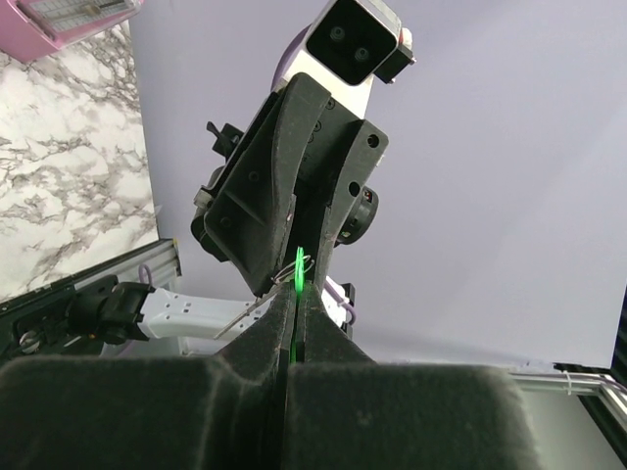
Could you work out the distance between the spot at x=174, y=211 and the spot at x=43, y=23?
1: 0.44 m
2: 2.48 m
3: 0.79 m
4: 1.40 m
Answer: 1: 0.44 m
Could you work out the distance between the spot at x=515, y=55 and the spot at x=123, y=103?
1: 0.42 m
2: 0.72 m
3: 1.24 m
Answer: 2: 0.72 m
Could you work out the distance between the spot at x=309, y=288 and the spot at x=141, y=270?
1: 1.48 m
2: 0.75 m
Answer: 2: 0.75 m
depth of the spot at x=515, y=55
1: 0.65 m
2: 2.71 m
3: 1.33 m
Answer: 1: 0.65 m
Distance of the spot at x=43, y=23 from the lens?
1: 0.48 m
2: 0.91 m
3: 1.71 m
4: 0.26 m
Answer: 1: 0.48 m
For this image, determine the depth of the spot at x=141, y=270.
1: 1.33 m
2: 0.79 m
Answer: 2: 0.79 m
